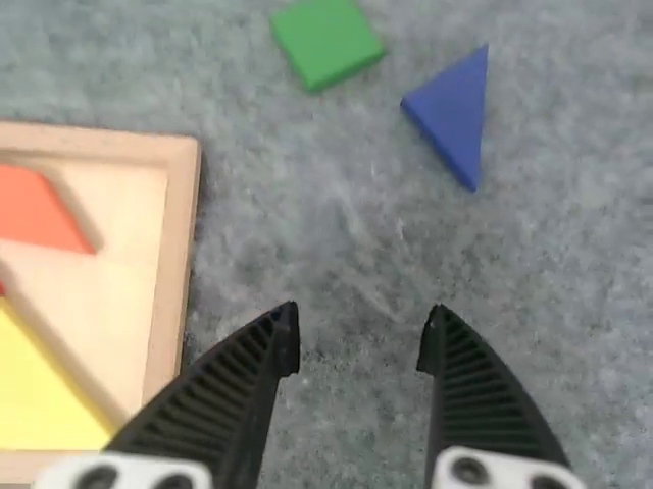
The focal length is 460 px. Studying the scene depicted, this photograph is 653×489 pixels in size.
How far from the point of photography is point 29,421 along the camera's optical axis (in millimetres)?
149

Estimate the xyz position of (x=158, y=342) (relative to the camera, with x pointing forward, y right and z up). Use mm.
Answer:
(159, -61, -34)

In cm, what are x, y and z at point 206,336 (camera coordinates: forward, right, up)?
(16.8, -4.7, -3.4)

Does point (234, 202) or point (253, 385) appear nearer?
point (253, 385)

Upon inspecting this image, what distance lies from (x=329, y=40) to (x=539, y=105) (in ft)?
0.319

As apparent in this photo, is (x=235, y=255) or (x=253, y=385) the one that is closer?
(x=253, y=385)

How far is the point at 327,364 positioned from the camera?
0.172 meters

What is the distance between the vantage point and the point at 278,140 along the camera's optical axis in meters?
0.187

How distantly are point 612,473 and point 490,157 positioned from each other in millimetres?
134

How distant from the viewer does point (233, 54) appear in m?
0.192

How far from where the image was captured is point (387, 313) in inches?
7.04

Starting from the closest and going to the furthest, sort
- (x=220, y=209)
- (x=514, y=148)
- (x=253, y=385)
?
(x=253, y=385) < (x=220, y=209) < (x=514, y=148)

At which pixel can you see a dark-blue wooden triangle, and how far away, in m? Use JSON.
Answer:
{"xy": [454, 107], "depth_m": 0.191}

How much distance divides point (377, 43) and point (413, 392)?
142 mm

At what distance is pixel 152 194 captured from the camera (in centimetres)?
17.3

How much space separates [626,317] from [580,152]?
7.3 centimetres

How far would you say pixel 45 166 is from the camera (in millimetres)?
168

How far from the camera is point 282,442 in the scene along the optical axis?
0.165m
